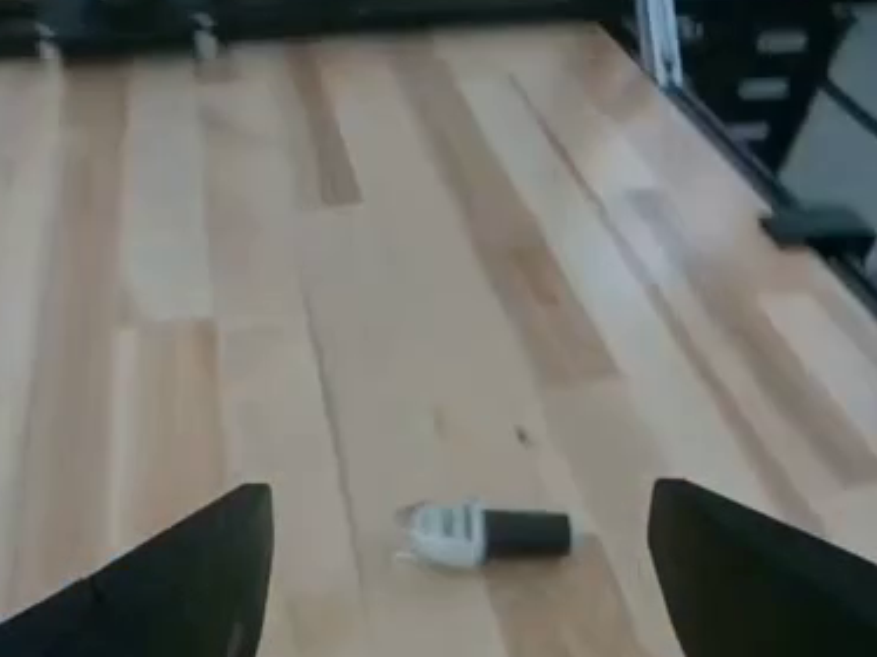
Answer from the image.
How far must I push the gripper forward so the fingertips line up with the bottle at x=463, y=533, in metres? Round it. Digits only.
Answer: 0.14
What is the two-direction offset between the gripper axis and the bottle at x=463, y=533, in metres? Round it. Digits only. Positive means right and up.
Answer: 0.01, -0.09
